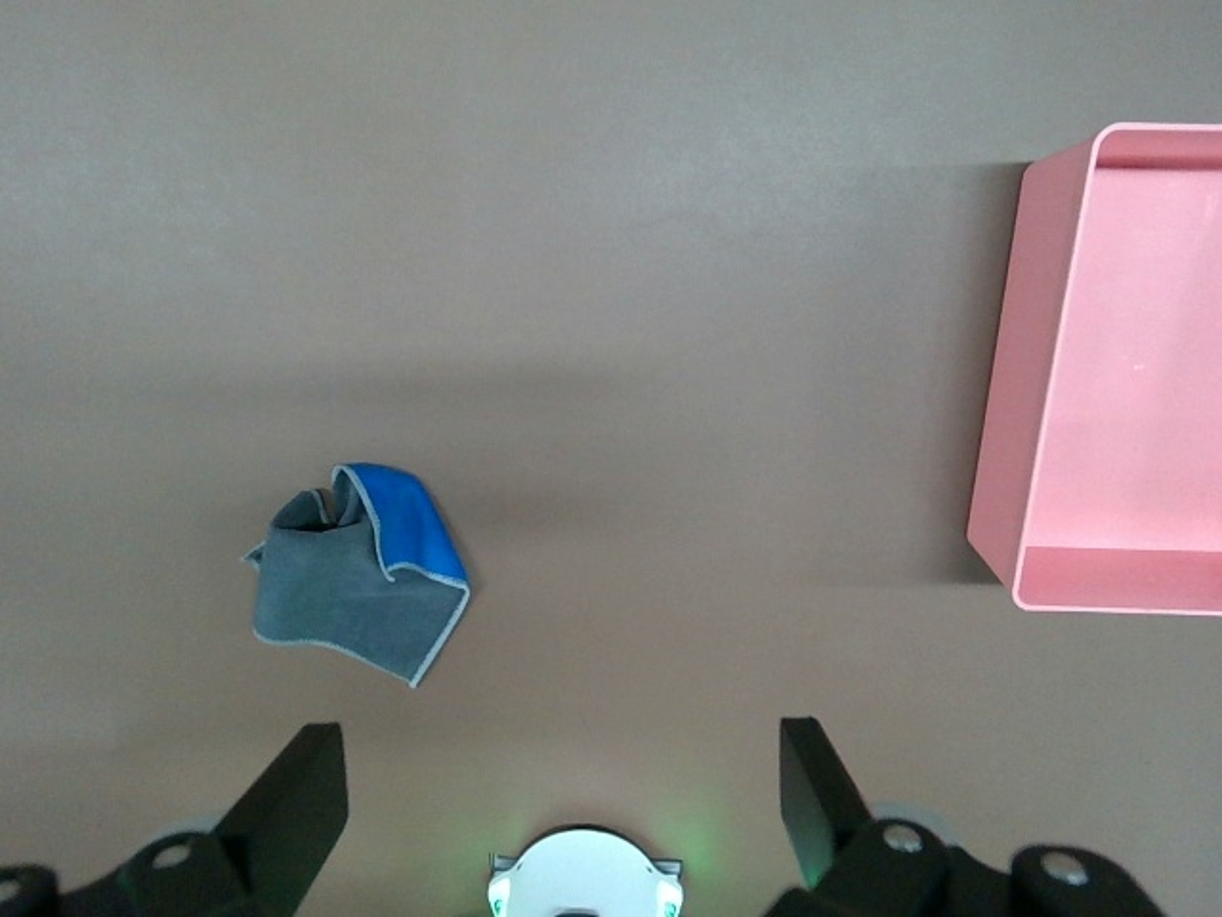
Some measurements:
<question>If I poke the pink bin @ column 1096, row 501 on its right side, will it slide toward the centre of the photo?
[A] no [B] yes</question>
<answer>[B]</answer>
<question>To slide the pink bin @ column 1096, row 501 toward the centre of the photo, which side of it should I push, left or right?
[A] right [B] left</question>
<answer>[A]</answer>
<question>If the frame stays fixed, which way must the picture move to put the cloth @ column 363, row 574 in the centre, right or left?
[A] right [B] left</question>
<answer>[A]</answer>
